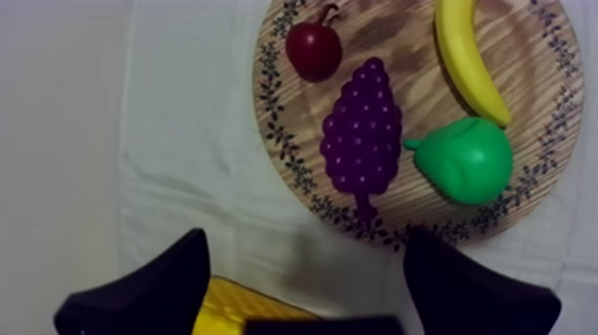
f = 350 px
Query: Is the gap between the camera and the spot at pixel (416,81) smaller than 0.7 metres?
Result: yes
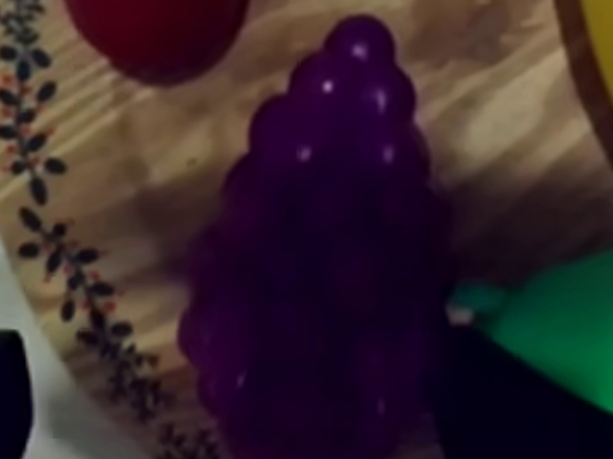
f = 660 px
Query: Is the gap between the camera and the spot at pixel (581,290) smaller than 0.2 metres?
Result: yes
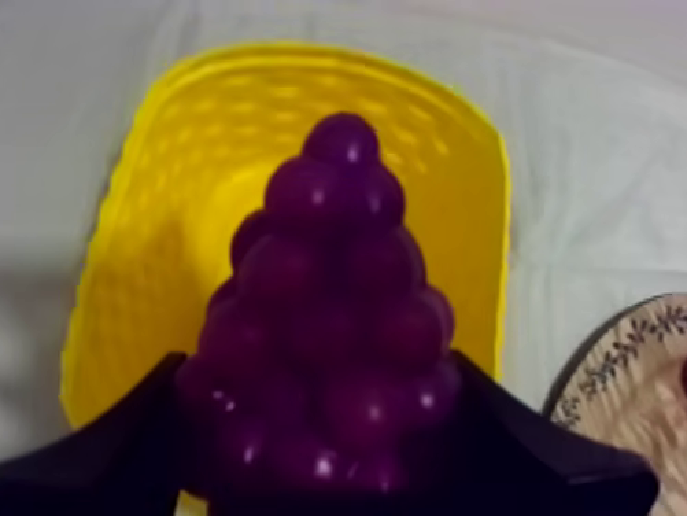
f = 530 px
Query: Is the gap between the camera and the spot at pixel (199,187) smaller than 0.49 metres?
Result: yes
